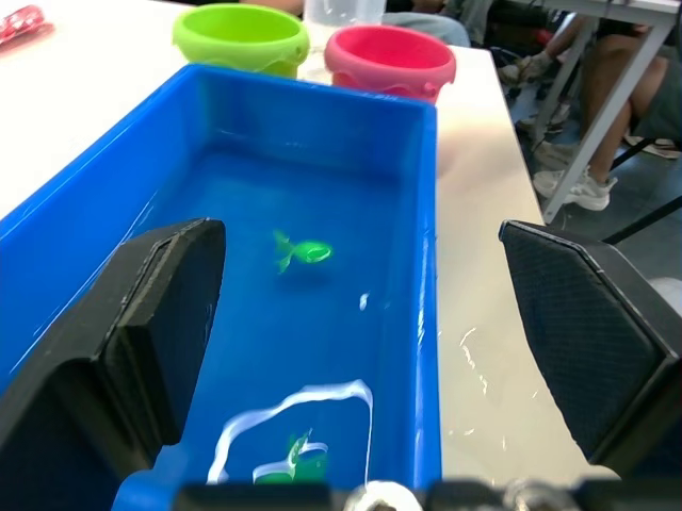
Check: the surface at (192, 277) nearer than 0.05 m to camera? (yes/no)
No
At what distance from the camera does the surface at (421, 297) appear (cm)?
16.5
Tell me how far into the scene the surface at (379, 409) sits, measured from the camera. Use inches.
7.5
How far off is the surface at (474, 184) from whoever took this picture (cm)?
37.6
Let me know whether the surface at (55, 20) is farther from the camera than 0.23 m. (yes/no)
Yes
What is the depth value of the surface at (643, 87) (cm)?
115.2
